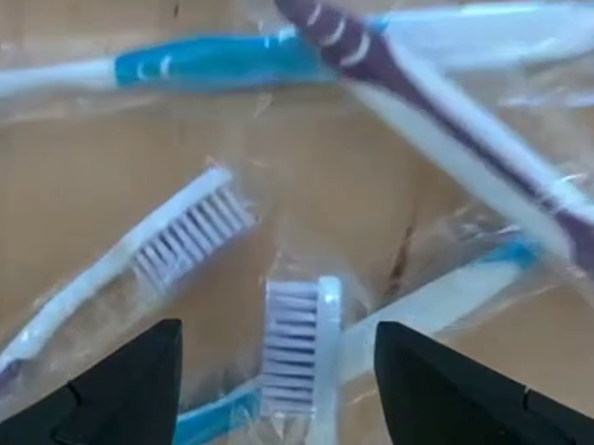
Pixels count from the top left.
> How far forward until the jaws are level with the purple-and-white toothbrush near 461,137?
1.0 cm
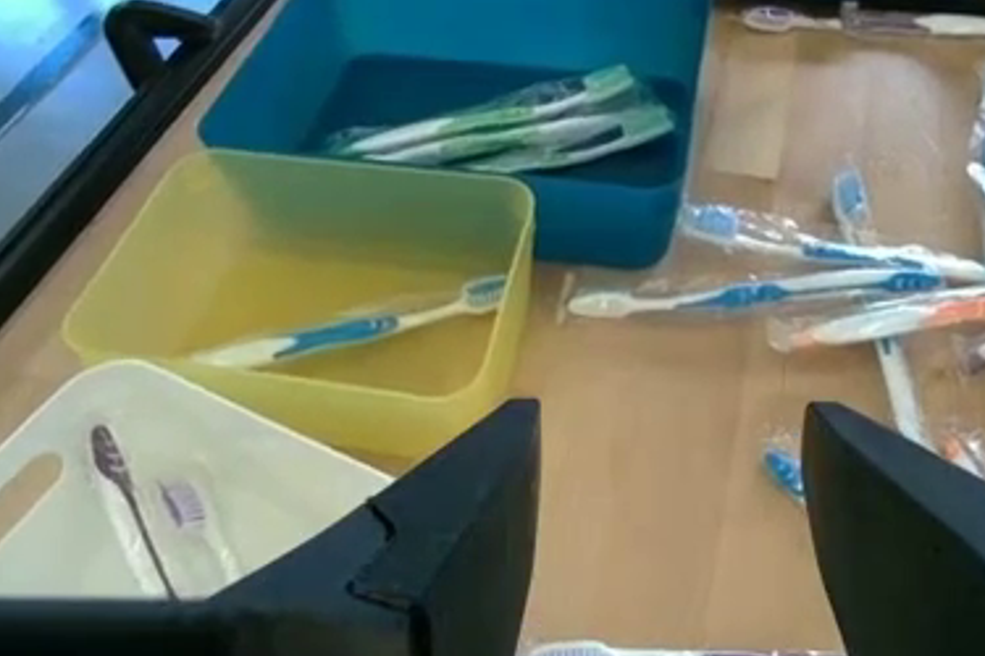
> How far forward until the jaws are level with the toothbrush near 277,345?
27.5 cm
